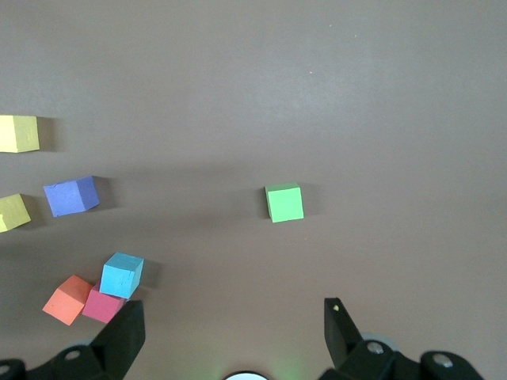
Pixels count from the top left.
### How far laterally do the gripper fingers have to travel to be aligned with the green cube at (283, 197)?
right by 6.6 cm

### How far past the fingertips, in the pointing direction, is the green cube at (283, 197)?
39.5 cm

